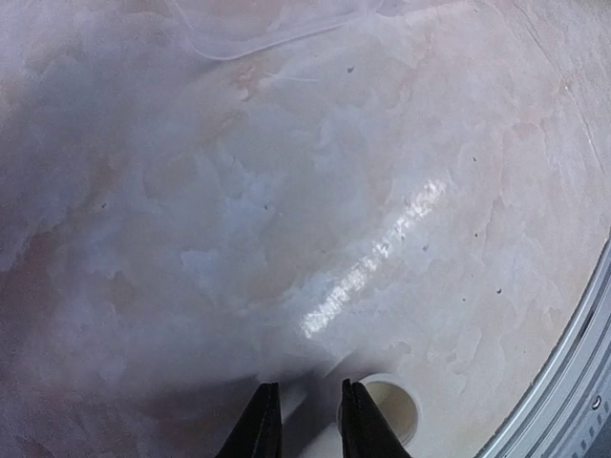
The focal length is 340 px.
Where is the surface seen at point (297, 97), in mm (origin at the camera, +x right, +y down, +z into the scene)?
(-3, -40, 98)

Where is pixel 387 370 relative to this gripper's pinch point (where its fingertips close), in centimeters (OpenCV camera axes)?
(2.6, -0.3, 1.2)

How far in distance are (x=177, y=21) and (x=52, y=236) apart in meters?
0.076

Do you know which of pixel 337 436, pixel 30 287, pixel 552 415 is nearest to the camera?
pixel 30 287

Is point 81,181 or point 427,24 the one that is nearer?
point 81,181

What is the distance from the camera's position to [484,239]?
11.6 centimetres

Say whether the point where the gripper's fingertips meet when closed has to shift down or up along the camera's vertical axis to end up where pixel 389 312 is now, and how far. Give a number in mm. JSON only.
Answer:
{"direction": "up", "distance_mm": 24}

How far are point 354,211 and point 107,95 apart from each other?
0.084m

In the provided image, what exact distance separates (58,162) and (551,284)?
0.200 meters

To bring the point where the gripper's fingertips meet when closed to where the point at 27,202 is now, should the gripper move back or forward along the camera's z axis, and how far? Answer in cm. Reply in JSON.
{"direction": "back", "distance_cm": 1.7}

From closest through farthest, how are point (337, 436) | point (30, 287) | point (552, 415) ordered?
1. point (30, 287)
2. point (337, 436)
3. point (552, 415)

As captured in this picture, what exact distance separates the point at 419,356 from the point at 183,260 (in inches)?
3.34

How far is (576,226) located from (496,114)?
0.252 feet

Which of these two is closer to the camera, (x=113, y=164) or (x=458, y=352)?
(x=113, y=164)

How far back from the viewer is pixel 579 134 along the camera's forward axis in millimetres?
138

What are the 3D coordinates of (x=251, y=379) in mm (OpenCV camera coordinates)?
(-17, 45, 94)

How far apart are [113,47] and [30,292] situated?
3.15 inches

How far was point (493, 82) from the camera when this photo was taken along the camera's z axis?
12.0 centimetres

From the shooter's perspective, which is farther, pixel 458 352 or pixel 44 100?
pixel 458 352

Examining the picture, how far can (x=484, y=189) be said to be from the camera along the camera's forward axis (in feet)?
0.383

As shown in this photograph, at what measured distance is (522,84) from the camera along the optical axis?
12.5cm

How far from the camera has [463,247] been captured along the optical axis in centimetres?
11.4

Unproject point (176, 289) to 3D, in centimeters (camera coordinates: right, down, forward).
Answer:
(-3.7, 1.7, 8.9)

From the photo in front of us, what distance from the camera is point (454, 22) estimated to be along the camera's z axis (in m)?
0.115

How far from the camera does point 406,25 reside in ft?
0.357

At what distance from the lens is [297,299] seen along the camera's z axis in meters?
0.098

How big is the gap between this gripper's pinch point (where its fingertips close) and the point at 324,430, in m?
0.019
